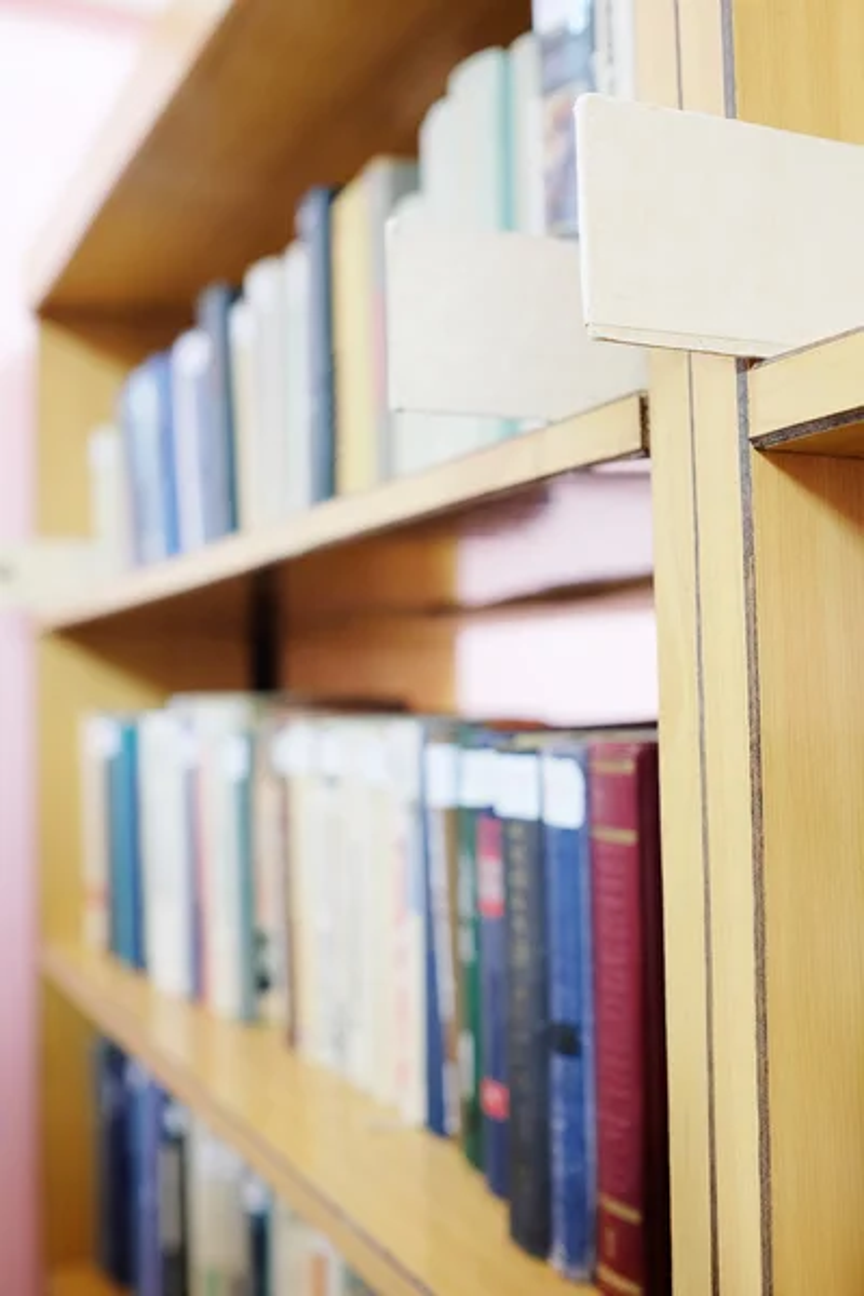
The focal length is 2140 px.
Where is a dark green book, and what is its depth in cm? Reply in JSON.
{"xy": [471, 934], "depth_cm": 107.6}
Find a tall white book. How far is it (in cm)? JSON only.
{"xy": [165, 852], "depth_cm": 152.6}
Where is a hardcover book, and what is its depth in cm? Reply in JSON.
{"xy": [571, 1011], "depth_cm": 95.7}
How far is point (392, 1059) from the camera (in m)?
1.174
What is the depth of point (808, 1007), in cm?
79.1
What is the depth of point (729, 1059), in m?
0.786
